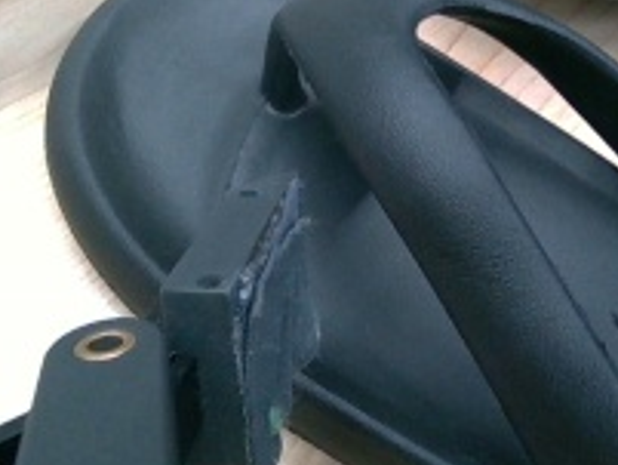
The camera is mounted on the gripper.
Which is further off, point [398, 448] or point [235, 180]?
point [235, 180]
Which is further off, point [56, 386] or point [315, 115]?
point [315, 115]
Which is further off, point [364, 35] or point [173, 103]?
point [173, 103]
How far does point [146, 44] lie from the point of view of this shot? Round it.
0.19 m
